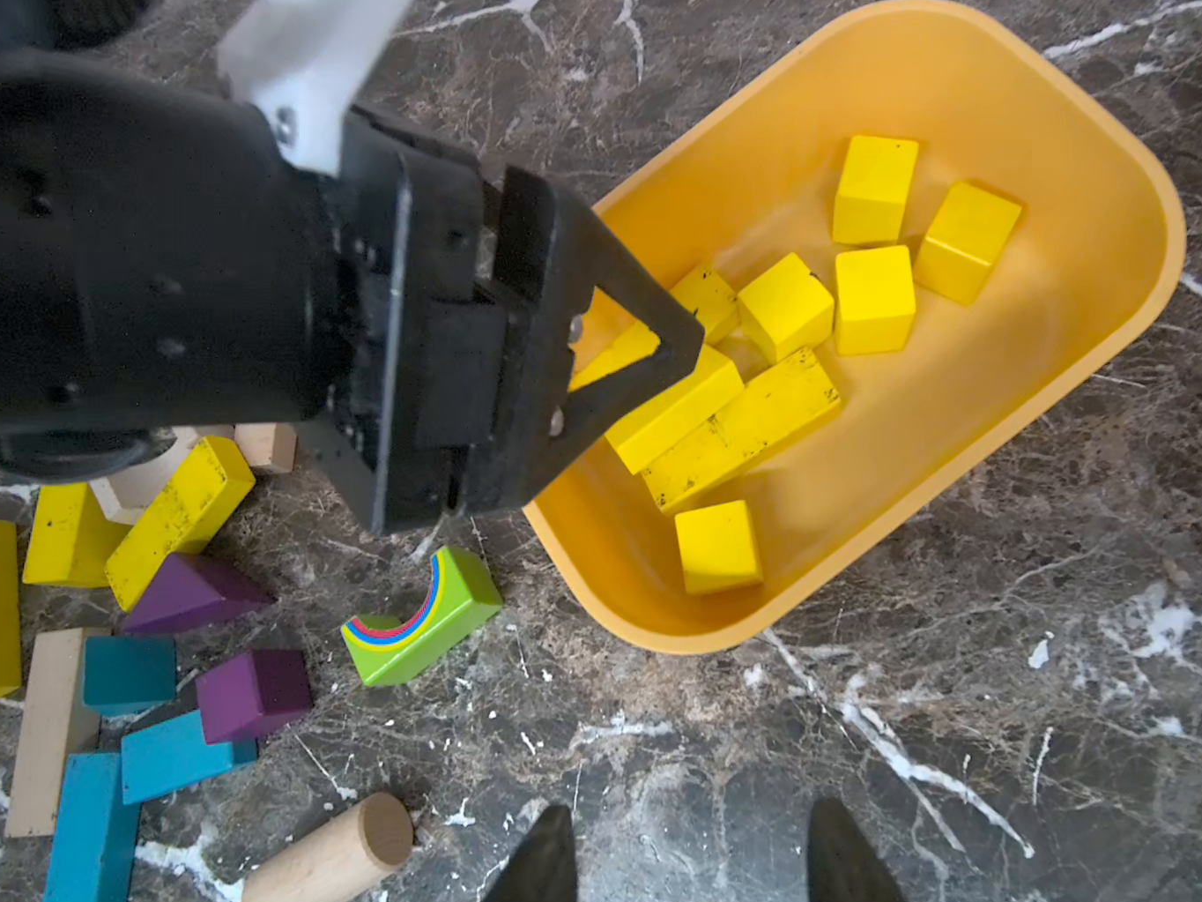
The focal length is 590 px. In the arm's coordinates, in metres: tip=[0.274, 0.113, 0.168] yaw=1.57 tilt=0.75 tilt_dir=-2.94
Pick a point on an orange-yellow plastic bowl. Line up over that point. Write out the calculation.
Orange-yellow plastic bowl: pixel (919, 70)
Where the gripper would land: (763, 732)
Gap right in the picture ≈ 0.075 m
Gap up in the picture ≈ 0.247 m
Picture right, in the arm's axes = (cos(yaw), sin(yaw)) = (cos(1.57), sin(1.57)) = (0.001, 1.000)
Picture up, in the arm's axes = (-sin(yaw), cos(yaw)) = (-1.000, 0.001)
Move = gap right * picture right + gap up * picture up = 0.075 * (0.001, 1.000) + 0.247 * (-1.000, 0.001) = (-0.247, 0.075) m
Target = tip + move = (0.274, 0.113) + (-0.247, 0.075) = (0.027, 0.188) m
Distance to move = sqrt((-0.247)^2 + 0.075^2) = 0.258 m
Lined up to begin with (within 0.02 m)? 0.258 >= 0.02, so no
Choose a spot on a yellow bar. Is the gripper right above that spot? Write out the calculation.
Yellow bar: pixel (185, 515)
Where the gripper would land: (763, 732)
Gap right in the picture ≈ -0.281 m
Gap up in the picture ≈ 0.091 m
Picture right, in the arm's axes = (cos(yaw), sin(yaw)) = (cos(1.57), sin(1.57)) = (0.001, 1.000)
Picture up, in the arm's axes = (-sin(yaw), cos(yaw)) = (-1.000, 0.001)
Move = gap right * picture right + gap up * picture up = -0.281 * (0.001, 1.000) + 0.091 * (-1.000, 0.001) = (-0.091, -0.281) m
Target = tip + move = (0.274, 0.113) + (-0.091, -0.281) = (0.183, -0.168) m
Distance to move = sqrt((-0.091)^2 + (-0.281)^2) = 0.295 m
Lined up (within 0.02 m)? 0.295 >= 0.02, so no
